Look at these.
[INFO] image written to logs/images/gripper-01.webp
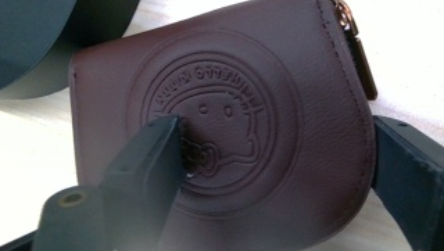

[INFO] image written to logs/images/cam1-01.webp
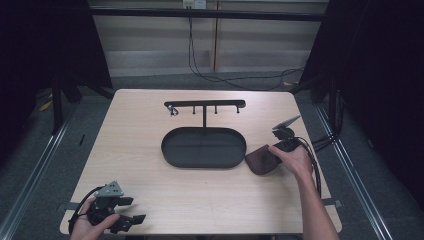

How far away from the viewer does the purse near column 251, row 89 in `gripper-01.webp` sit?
~9.5 cm
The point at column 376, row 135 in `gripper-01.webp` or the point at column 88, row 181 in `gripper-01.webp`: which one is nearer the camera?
the point at column 376, row 135 in `gripper-01.webp`
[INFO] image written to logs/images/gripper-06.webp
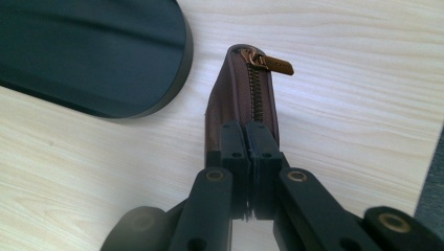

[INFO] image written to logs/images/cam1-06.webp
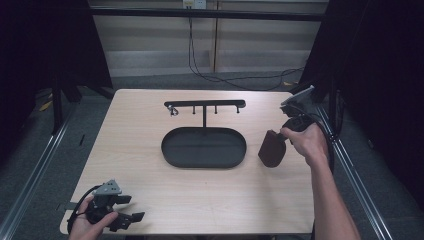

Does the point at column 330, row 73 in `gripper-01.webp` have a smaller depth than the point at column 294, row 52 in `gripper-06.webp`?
yes
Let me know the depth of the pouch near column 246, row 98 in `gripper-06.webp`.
~14.0 cm
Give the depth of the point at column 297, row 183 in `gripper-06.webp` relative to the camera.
~6.9 cm
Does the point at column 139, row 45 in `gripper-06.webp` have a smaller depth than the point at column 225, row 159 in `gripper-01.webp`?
no
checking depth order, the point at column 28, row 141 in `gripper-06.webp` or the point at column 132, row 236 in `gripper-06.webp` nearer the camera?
the point at column 132, row 236 in `gripper-06.webp`
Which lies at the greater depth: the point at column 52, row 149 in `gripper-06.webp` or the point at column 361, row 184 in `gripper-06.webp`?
the point at column 52, row 149 in `gripper-06.webp`
